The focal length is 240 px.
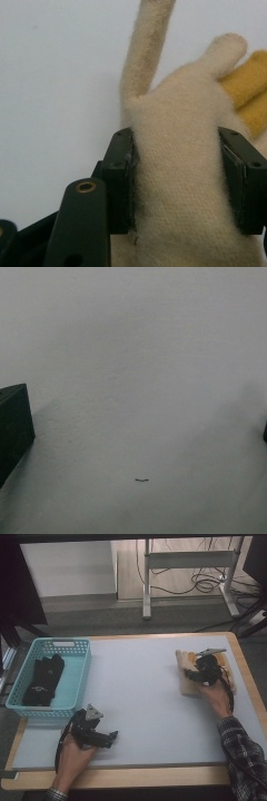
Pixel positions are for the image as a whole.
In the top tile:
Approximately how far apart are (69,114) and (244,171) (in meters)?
0.13

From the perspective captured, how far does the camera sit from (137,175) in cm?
8.6

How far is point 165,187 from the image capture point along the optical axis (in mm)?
80

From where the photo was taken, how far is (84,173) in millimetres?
145

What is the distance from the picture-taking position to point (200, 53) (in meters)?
0.18

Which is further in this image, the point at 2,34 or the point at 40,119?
the point at 2,34

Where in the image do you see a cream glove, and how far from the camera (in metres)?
(181, 167), 0.083 metres

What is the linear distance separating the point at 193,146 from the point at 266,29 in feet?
0.55

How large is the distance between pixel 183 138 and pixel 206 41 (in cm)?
13.3

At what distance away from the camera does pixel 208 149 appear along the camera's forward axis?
8.7cm

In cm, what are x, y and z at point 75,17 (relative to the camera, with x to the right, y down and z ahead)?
(-5.3, -10.6, 22.5)

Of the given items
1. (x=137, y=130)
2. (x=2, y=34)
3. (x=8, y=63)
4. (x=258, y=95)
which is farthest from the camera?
(x=2, y=34)

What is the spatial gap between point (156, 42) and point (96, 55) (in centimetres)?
9.6

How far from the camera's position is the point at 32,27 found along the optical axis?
8.79 inches

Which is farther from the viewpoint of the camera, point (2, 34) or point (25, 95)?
point (2, 34)

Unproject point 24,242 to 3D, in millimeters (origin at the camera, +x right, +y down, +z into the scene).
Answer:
(-28, 28, 65)

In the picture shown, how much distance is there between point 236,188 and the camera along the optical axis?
2.93 inches

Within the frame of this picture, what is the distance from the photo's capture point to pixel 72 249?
0.164ft
